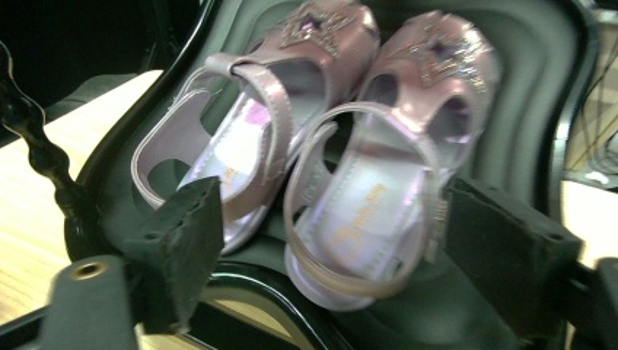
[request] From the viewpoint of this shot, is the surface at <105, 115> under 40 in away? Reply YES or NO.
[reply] YES
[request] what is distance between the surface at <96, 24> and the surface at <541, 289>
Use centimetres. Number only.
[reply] 169.8
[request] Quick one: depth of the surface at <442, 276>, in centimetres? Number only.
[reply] 16.1
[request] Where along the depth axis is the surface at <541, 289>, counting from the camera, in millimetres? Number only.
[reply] 70
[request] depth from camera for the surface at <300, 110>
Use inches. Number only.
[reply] 7.3
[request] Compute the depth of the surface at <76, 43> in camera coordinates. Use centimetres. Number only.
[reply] 129.9
